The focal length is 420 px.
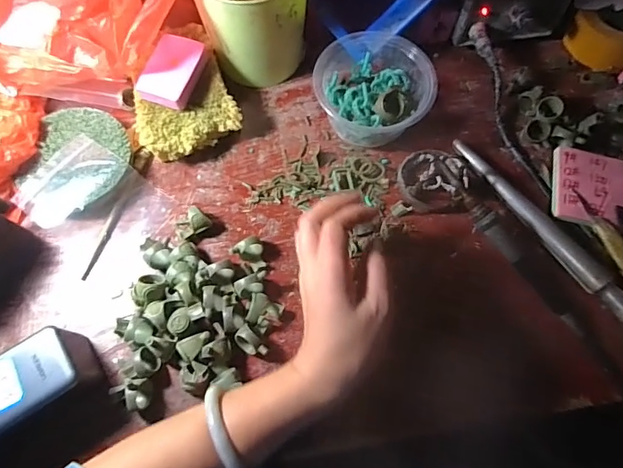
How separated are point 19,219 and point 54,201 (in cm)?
4.2

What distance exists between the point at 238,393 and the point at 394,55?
1.141ft

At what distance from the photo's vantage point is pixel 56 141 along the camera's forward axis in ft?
1.370

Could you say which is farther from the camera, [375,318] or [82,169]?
[82,169]

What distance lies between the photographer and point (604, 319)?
0.379 m

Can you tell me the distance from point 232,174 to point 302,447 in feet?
0.847

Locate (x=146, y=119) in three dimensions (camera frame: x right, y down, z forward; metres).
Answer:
(-0.160, -0.111, 0.410)

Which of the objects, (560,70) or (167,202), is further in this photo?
(560,70)

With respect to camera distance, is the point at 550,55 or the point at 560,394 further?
the point at 550,55

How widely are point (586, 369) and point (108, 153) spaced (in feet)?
1.573

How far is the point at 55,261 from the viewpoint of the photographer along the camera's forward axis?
40.0 centimetres

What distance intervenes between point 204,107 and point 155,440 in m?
0.294

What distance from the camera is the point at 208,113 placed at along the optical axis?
416 millimetres

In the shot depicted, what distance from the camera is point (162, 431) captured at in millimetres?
290

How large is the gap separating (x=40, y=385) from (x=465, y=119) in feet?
1.503

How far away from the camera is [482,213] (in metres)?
0.381

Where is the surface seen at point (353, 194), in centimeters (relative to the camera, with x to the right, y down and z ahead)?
(3.3, -3.1, 33.6)

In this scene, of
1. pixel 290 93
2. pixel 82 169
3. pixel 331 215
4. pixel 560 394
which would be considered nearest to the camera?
pixel 331 215

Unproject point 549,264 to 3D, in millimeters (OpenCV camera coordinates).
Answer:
(224, 29, 399)

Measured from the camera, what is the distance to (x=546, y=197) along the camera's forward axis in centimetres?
42.0

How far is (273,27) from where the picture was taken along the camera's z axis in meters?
0.389

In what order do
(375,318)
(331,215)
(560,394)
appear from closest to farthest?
(375,318), (331,215), (560,394)

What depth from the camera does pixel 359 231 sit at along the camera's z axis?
405 millimetres
